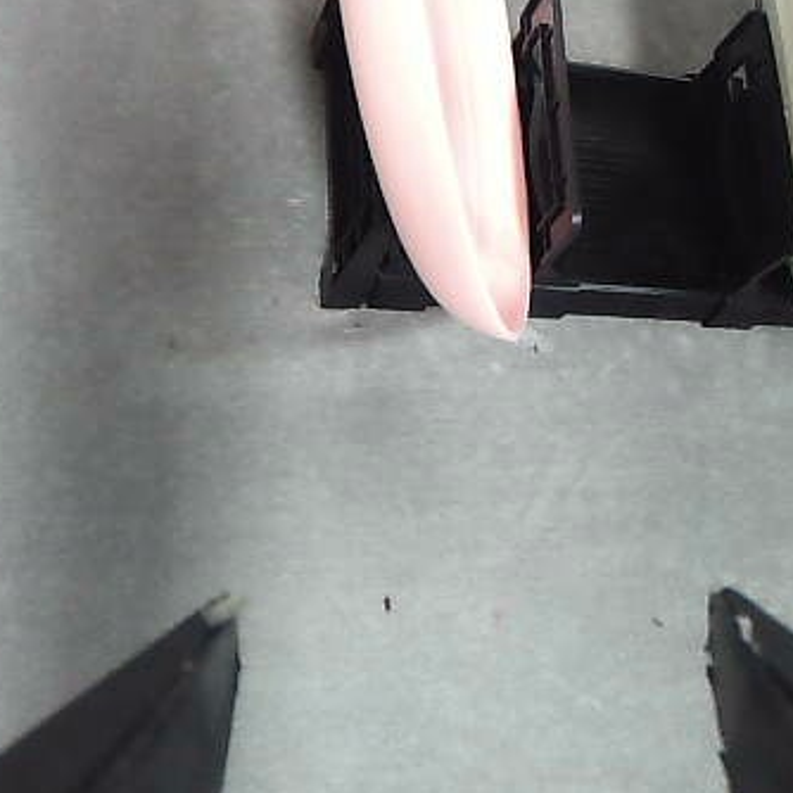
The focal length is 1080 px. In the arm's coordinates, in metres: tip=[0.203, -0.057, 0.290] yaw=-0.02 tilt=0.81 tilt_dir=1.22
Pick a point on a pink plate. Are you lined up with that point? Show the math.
Pink plate: at (426, 46)
Going straight down, the gripper lands at: (217, 759)
Gap right in the image ≈ 0.020 m
Gap up in the image ≈ 0.165 m
Image right, in the arm's axes = (cos(yaw), sin(yaw)) = (cos(-0.02), sin(-0.02)) = (1.000, -0.020)
Image up, in the arm's axes = (-sin(yaw), cos(yaw)) = (0.020, 1.000)
Move = gap right · image right + gap up · image up = 0.020 · (1.000, -0.020) + 0.165 · (0.020, 1.000) = (0.023, 0.165) m
New position = tip + move = (0.203, -0.057) + (0.023, 0.165) = (0.226, 0.108) m
Length of the move = √(0.023² + 0.165²) = 0.167 m
Lined up (within 0.02 m)? 0.167 ≥ 0.02, so no
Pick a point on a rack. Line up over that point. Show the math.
Rack: at (637, 205)
Going straight down, the gripper lands at: (217, 759)
Gap right in the image ≈ 0.157 m
Gap up in the image ≈ 0.226 m
Image right, in the arm's axes = (cos(yaw), sin(yaw)) = (cos(-0.02), sin(-0.02)) = (1.000, -0.020)
Image up, in the arm's axes = (-sin(yaw), cos(yaw)) = (0.020, 1.000)
Move = gap right · image right + gap up · image up = 0.157 · (1.000, -0.020) + 0.226 · (0.020, 1.000) = (0.162, 0.223) m
New position = tip + move = (0.203, -0.057) + (0.162, 0.223) = (0.365, 0.166) m
Length of the move = √(0.162² + 0.223²) = 0.276 m
Lined up to begin with (within 0.02 m)? 0.276 ≥ 0.02, so no
